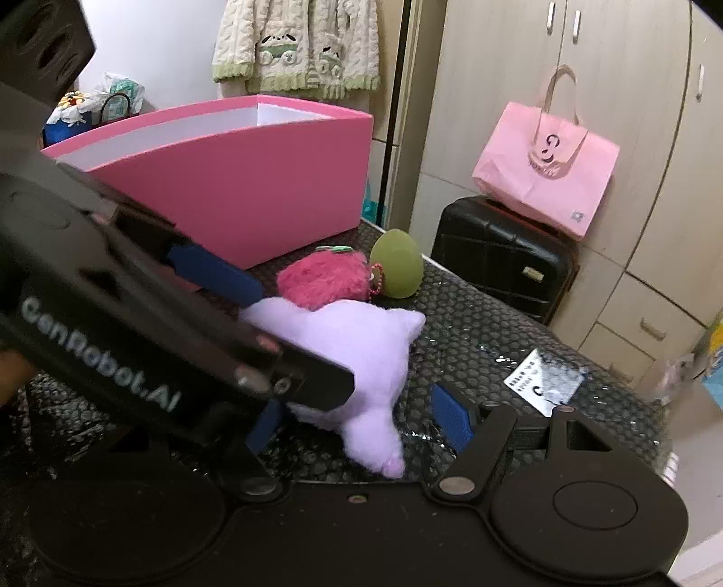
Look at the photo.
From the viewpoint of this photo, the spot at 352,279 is 18.6 cm away.
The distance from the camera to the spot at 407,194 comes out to 123.9 cm.
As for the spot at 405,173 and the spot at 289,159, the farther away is the spot at 405,173.
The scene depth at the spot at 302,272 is 19.2 cm.
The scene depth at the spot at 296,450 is 14.7 cm.
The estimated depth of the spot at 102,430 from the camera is 13.4 cm.
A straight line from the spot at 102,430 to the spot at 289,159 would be 21.2 cm long.
